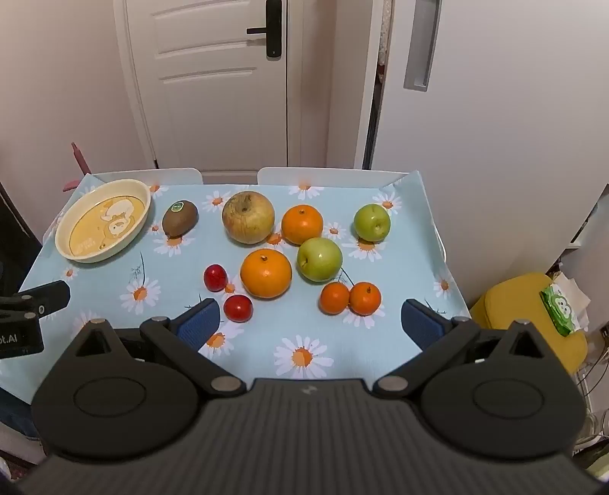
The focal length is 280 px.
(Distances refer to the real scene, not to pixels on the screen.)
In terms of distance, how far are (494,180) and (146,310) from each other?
73.3cm

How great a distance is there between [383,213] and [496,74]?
373mm

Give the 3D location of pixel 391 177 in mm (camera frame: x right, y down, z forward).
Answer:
(147, -99, 480)

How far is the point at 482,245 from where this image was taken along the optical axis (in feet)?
2.39

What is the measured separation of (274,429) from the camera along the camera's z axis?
0.141 ft

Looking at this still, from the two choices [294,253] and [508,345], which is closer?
[508,345]

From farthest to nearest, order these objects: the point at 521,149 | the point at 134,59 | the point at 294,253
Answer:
1. the point at 134,59
2. the point at 521,149
3. the point at 294,253

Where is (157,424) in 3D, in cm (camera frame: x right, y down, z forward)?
(-2.8, 3.6, 3.9)

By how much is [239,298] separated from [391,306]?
18.3 centimetres

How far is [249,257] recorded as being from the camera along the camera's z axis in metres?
0.33

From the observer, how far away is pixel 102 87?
898 millimetres

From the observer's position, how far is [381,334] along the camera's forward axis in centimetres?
30.6

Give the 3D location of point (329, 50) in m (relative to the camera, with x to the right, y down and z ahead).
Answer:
(0.091, -0.782, 1.031)

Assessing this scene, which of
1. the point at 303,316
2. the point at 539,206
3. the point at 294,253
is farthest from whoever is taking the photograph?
the point at 539,206

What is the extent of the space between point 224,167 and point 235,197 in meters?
1.19

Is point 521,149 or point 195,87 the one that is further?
point 195,87

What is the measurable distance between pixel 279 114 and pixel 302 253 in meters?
1.09

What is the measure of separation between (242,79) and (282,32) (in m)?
0.28

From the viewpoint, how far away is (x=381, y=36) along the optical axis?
373mm

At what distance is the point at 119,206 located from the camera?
1.454ft

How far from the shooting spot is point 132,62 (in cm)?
99.5

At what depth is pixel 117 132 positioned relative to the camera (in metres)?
1.09

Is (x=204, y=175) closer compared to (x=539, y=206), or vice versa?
(x=539, y=206)
